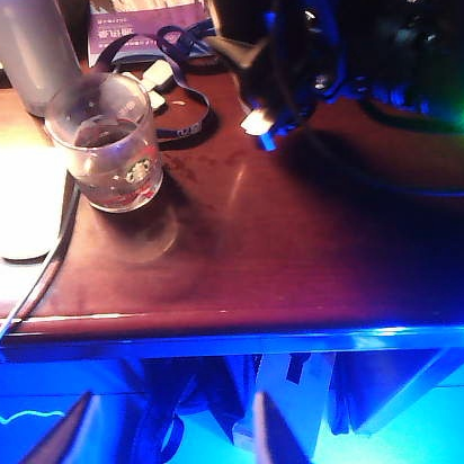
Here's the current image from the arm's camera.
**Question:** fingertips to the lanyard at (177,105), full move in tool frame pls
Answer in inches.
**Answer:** left: 1.7, down: 3.5, forward: 16.7

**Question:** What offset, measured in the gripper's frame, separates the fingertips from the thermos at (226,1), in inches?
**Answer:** right: 0.3, up: 1.3, forward: 10.3

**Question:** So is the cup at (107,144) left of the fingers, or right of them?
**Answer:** left

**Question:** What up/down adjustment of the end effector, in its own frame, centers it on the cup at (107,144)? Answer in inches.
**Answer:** down: 3.1

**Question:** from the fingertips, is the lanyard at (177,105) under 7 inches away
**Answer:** No.

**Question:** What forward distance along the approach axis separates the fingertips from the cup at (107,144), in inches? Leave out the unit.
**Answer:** 11.8

